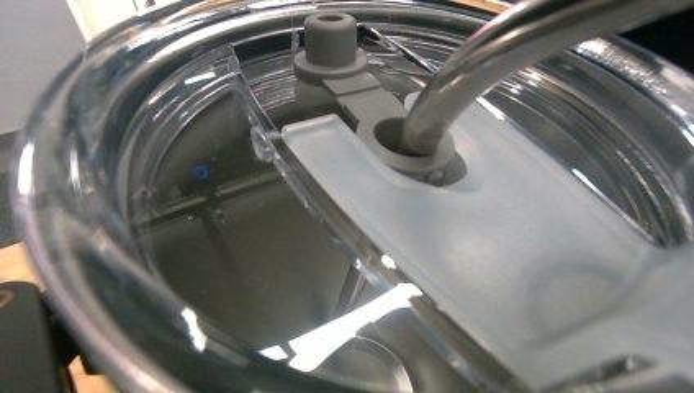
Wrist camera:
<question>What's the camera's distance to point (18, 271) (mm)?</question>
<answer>329 millimetres or so.</answer>
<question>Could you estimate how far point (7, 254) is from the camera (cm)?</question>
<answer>Point (7, 254) sits about 34.2 centimetres away.</answer>
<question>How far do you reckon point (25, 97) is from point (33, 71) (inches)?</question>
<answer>My estimate is 4.3 inches.</answer>
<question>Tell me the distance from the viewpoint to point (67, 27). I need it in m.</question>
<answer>Looks like 1.270 metres.</answer>
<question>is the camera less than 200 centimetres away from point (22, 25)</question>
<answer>Yep</answer>
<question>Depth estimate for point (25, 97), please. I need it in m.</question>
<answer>About 1.313 metres.</answer>
